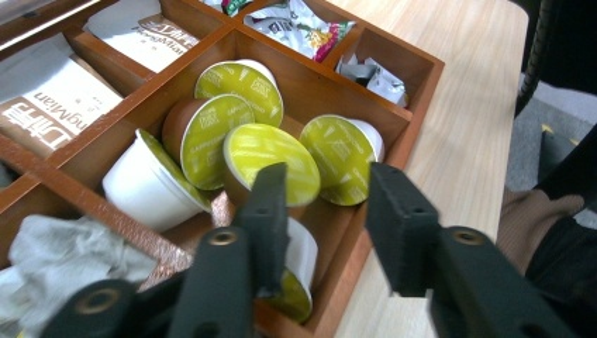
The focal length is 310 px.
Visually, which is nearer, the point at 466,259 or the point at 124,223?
the point at 466,259

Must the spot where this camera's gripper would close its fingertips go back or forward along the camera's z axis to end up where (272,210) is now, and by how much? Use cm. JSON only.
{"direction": "back", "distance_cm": 3.6}

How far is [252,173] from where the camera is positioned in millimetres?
137

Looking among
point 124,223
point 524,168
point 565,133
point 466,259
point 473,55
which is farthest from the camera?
point 565,133

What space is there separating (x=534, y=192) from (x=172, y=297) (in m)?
0.339

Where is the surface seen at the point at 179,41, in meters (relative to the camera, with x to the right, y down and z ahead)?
(-0.073, -0.078, 0.186)

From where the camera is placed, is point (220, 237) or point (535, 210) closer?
point (220, 237)

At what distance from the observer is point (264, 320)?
10.7 centimetres

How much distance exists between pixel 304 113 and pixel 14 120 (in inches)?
5.88

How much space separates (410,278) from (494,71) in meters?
0.302

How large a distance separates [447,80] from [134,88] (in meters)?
0.253

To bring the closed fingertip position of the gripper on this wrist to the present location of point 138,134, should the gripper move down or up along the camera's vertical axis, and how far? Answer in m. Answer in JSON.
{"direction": "up", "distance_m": 0.023}

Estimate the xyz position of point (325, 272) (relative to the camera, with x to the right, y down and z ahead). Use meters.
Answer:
(0.014, 0.054, 0.160)

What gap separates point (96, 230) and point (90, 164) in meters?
0.032

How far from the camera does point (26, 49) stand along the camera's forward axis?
147 mm

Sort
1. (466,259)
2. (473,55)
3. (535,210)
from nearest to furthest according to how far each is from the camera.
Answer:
1. (466,259)
2. (535,210)
3. (473,55)

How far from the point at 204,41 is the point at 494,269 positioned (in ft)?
0.574

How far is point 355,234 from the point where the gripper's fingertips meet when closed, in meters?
0.041

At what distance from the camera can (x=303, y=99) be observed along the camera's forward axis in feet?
0.644

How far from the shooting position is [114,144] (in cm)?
14.0

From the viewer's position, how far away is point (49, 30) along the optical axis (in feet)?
0.500

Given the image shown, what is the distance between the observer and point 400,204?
7.7 centimetres

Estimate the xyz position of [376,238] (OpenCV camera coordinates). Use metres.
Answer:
(0.023, 0.021, 0.091)

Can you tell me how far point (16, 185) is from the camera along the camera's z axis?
11.5 centimetres

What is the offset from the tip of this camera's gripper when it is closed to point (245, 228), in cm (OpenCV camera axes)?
(-2.3, 0.7, -3.8)

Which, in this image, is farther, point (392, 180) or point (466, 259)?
point (392, 180)

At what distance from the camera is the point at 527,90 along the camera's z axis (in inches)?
10.81
